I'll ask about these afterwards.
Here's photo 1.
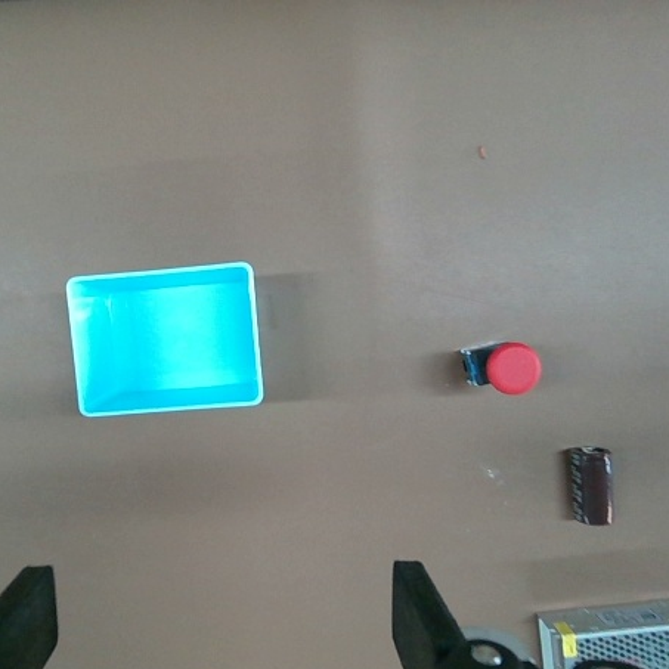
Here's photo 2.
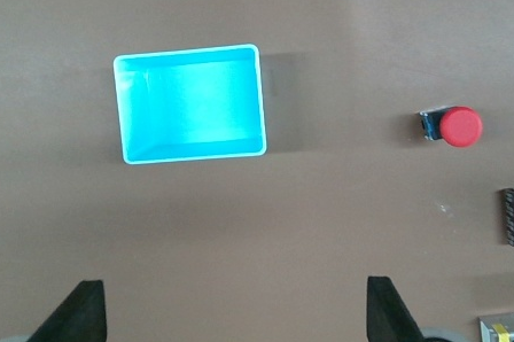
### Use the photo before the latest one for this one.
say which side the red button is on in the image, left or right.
Right.

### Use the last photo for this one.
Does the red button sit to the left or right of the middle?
Right.

